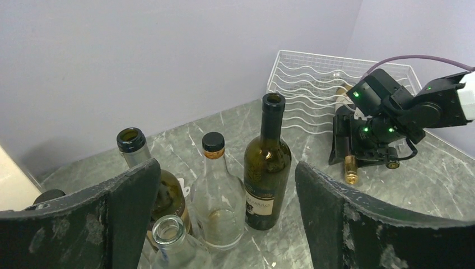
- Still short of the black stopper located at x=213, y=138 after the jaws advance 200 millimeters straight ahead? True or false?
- false
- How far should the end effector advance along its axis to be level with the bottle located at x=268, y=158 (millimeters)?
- About 117 millimeters.
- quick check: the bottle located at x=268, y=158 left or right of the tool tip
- Easy: right.
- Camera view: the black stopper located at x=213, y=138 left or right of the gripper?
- That's left.
